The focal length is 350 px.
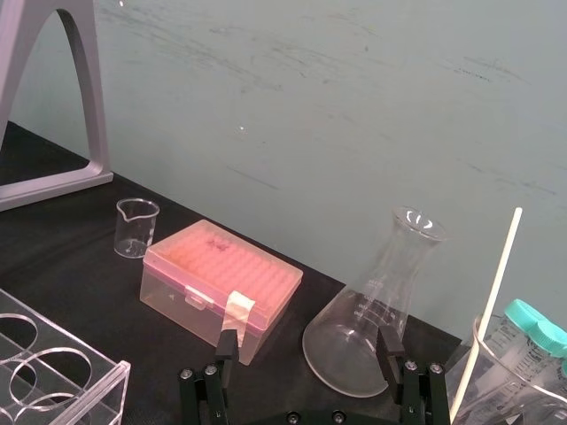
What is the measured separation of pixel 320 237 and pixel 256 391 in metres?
0.46

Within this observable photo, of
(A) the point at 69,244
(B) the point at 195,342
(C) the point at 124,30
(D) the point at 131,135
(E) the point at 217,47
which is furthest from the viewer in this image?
(D) the point at 131,135

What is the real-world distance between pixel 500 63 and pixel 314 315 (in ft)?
1.54

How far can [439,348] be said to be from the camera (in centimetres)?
37.6

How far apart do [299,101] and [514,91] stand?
34.0 cm

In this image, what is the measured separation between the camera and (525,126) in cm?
53.0

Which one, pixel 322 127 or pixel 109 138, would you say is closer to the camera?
pixel 322 127

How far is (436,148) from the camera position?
0.58 metres

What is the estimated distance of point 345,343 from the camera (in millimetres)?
288

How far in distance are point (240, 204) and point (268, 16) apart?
35.7 cm

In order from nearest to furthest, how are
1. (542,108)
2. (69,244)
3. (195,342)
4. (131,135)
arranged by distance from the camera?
(195,342), (69,244), (542,108), (131,135)

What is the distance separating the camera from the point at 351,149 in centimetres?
62.9

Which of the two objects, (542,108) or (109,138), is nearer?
(542,108)

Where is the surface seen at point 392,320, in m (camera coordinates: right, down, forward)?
(0.080, 0.078, 0.267)

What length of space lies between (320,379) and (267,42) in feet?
1.82

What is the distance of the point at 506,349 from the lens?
10.09 inches

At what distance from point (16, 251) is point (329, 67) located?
513 mm

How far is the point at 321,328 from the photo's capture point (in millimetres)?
308

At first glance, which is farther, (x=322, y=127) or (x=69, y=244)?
(x=322, y=127)

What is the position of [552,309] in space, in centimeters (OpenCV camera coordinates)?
(46.5, 16.0, 60.5)

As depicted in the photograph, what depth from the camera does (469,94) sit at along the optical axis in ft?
1.77

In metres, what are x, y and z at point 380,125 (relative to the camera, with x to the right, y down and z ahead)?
(0.161, -0.160, 0.599)

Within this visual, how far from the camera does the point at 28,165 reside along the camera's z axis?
431 mm
